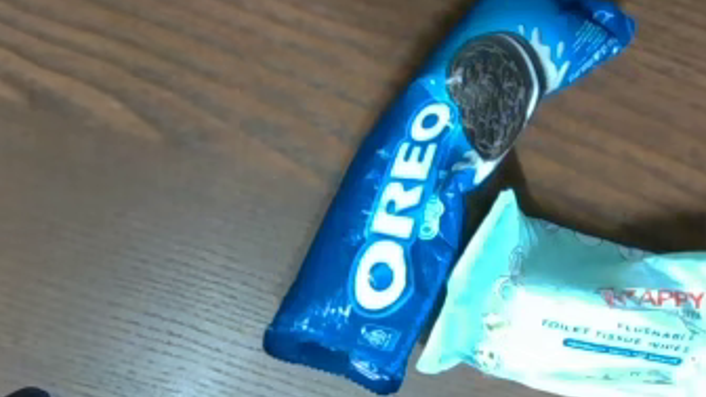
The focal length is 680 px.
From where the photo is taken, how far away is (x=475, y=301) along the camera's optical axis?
0.266 metres

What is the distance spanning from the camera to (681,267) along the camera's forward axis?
0.854ft

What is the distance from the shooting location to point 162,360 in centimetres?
30.2

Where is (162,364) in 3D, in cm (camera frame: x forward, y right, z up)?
(30.2, -8.3, -7.2)

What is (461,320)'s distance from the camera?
0.884 ft

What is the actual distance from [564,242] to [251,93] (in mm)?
144

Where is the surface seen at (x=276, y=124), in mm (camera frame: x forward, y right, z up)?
(293, -32, 31)

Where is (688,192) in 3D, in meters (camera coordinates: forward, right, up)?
(0.290, 0.146, 0.003)

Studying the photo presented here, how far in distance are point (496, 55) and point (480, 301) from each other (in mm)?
95

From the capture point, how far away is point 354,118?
0.292 meters

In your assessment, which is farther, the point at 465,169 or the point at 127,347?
the point at 127,347

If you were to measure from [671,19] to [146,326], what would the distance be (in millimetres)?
262

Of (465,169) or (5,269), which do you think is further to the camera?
(5,269)

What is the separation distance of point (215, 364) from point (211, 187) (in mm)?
77

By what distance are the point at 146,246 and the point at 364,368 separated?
10.7 centimetres

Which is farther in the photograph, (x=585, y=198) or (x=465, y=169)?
(x=585, y=198)

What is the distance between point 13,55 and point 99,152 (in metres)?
0.054

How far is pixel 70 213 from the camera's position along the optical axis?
29.8 centimetres

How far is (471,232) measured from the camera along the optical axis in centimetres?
29.3

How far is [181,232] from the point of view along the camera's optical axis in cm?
29.7

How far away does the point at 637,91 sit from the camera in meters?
0.287
